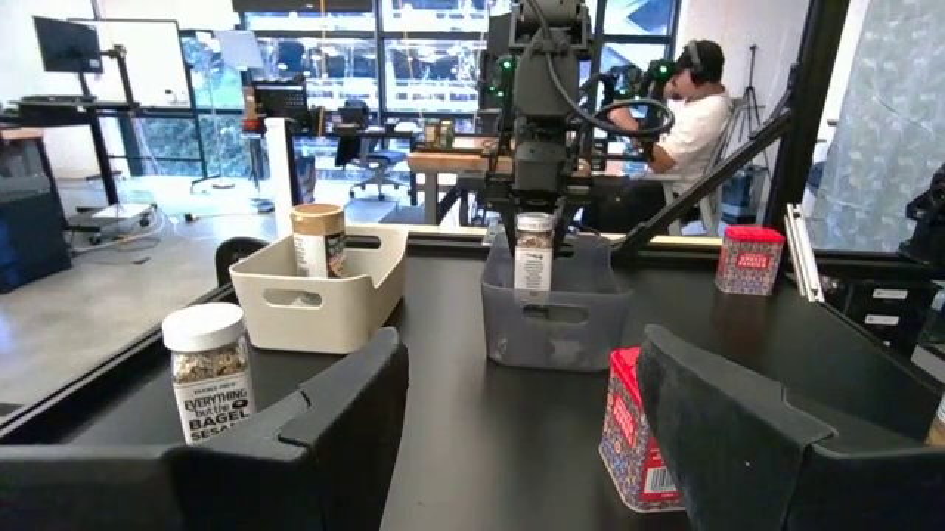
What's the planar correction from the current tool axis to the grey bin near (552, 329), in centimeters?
6.4cm right, then 16.2cm down

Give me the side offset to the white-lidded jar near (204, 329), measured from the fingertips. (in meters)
0.198m left

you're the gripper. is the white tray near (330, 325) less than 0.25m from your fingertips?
nope

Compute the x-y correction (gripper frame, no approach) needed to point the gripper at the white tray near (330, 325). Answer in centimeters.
16.2cm left, then 16.5cm down

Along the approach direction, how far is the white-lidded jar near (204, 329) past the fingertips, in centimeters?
roughly 19.7cm

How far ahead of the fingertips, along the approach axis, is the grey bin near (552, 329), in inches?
roughly 13.0in

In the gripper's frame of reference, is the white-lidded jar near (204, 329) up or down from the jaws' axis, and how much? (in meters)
0.095m down

